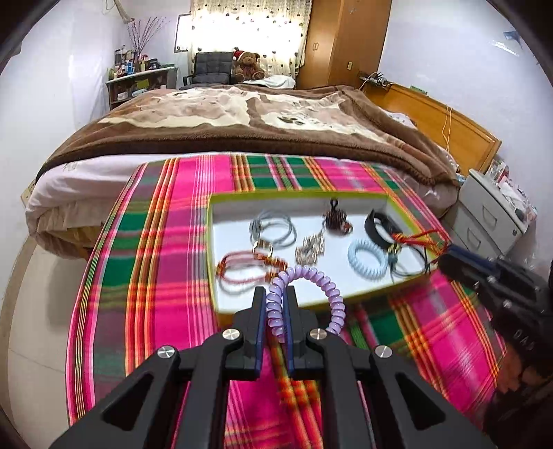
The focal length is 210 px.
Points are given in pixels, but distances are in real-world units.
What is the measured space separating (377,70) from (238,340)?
2.438 m

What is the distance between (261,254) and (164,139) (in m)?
0.427

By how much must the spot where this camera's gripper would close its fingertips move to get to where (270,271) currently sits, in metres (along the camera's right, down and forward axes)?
(-0.003, -0.002, 0.080)

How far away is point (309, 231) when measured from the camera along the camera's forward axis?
0.260 m

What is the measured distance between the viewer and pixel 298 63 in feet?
6.067

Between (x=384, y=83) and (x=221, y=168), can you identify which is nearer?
(x=221, y=168)

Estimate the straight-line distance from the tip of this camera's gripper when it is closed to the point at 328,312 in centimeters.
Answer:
8.7

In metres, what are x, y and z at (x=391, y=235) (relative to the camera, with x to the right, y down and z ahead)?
(0.173, -0.005, 0.277)

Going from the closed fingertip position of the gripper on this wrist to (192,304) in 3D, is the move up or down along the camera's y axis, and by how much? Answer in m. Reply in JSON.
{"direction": "down", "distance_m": 0.025}

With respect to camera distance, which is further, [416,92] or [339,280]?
[416,92]

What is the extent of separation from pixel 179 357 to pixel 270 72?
271.4cm

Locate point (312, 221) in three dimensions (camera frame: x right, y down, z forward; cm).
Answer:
(5.2, -2.2, 27.5)

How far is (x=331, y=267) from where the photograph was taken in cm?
22.7

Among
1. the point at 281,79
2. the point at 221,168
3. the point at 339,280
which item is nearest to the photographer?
the point at 339,280

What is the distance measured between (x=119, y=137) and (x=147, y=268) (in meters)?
0.470

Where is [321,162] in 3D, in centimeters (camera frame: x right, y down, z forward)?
(9.8, -15.4, 40.7)

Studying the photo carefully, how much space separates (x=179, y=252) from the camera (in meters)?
0.214

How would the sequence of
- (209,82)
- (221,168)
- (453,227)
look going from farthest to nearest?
(209,82), (453,227), (221,168)

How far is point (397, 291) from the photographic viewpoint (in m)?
0.216

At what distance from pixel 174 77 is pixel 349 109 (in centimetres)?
183.0

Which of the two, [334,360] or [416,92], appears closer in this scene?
[334,360]

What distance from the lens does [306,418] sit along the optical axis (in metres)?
0.120

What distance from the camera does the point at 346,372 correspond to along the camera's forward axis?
0.184 feet

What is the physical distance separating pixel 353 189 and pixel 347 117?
1032 mm

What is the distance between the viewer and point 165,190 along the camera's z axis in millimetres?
284

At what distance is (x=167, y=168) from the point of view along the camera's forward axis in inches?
12.73

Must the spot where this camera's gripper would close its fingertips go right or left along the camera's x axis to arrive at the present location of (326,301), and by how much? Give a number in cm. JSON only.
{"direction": "right", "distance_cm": 4.3}
